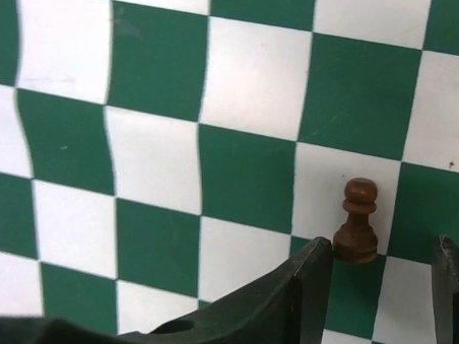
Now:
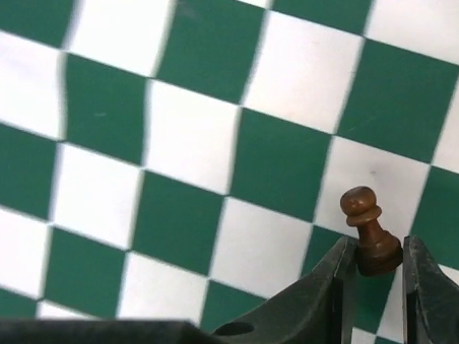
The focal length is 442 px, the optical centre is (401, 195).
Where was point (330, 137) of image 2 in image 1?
[294, 144]
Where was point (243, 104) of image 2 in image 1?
[199, 120]
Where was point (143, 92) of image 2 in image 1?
[101, 120]
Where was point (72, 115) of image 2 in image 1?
[35, 151]
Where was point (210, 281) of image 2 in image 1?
[199, 302]
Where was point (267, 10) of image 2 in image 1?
[208, 17]
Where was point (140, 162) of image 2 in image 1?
[111, 191]
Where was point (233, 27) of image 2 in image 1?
[176, 40]
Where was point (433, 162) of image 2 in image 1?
[403, 158]
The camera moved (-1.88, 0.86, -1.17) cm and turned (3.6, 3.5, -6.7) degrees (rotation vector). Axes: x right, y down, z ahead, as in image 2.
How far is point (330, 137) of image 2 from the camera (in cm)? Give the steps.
Match in image 1: (294, 144)
Lens distortion: small
With the camera's turn undone = (294, 144) rotated by (-3.6, -3.5, 6.7) degrees = (271, 157)
Parallax in x = 271 − 330 = -59 px
Pixels from centre = 271 − 401 = -130 px
Depth = (focal length × move right − pixels from centre × move ahead) / parallax = (442 × (-1.88) − (-130) × (-1.17)) / (-59) = (-830.96 − 152.1) / (-59) = -983.06 / (-59) = 16.7 cm
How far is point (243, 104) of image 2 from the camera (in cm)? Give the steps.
Match in image 1: (199, 120)
Lens distortion: small
With the camera's turn undone = (199, 120) rotated by (-3.6, -3.5, 6.7) degrees = (177, 121)
Parallax in x = 177 − 243 = -66 px
Pixels from centre = 177 − 401 = -224 px
Depth = (focal length × move right − pixels from centre × move ahead) / parallax = (442 × (-1.88) − (-224) × (-1.17)) / (-66) = (-830.96 − 262.08) / (-66) = -1093.04 / (-66) = 16.6 cm
